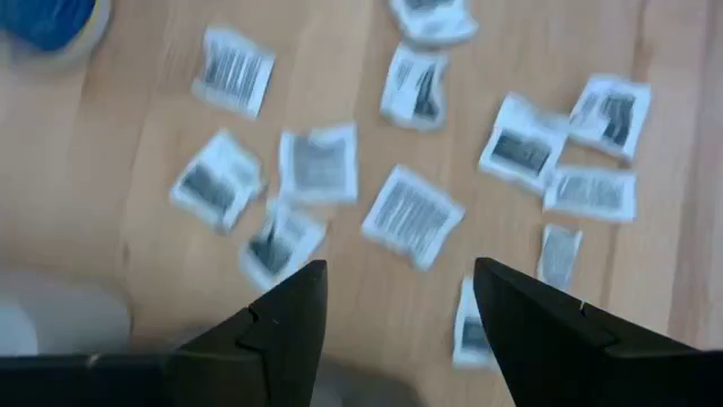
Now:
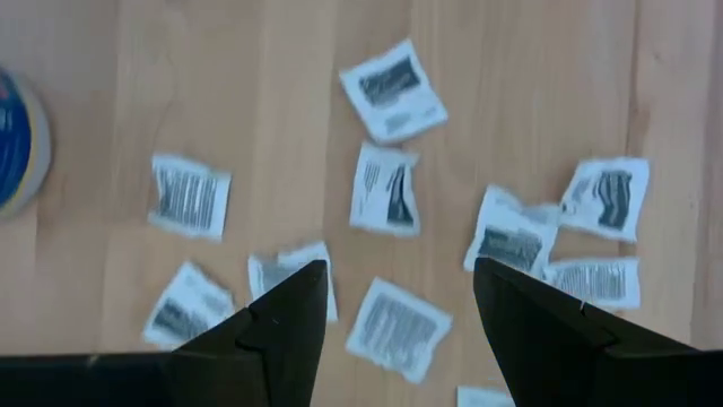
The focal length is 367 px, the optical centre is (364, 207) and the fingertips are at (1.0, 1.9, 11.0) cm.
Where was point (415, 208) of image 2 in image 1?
[440, 105]
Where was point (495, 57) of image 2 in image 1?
out of view
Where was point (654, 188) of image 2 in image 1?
[653, 114]
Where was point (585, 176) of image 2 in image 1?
[594, 94]
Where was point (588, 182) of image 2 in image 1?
[595, 100]
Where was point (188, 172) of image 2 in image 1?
[236, 48]
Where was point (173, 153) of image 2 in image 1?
[227, 26]
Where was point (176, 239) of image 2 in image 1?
[216, 108]
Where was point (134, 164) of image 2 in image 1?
[188, 34]
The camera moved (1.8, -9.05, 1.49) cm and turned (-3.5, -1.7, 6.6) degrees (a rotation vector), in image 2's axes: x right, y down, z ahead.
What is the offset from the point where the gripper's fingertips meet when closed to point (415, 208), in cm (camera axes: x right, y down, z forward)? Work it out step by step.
In image 1: (440, 105)
Lens distortion: small
Corrected for the turn = (440, 105) rotated by (3.5, 1.7, -6.6) degrees = (439, 71)
Shift in y = 71 − 208 = -137 px
Pixels from centre = 71 − 207 = -136 px
Depth = (focal length × move down − pixels from centre × move ahead) / shift = (367 × (-9.05) − (-136) × 1.49) / (-137) = (-3321.35 − (-202.64)) / (-137) = -3118.71 / (-137) = 22.8 cm
Right of the camera = (x − centre x) × depth / focal length = (415 − 364) × 22.8 / 367 = 3.2 cm
Down from the camera = (y − centre y) × depth / focal length = (208 − 207) × 22.8 / 367 = 0.1 cm
Offset = (right, down, depth) − fingertips = (3.2, 0.1, 22.8) − (1.0, 1.9, 11.0) = (2.2, -1.8, 11.8) cm
Between the fingers? no
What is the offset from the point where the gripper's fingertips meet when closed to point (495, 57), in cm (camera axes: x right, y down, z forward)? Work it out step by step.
In image 1: out of view, so can't triangulate
Estimated depth ≈ 22.8 cm
Right of the camera = (x − centre x) × depth / focal length = (495 − 364) × 22.8 / 367 = 8.1 cm
Down from the camera = (y − centre y) × depth / focal length = (57 − 207) × 22.8 / 367 = -9.3 cm
Offset = (right, down, depth) − fingertips = (8.1, -9.3, 22.8) − (1.0, 1.9, 11.0) = (7.1, -11.2, 11.8) cm
Between the fingers? no
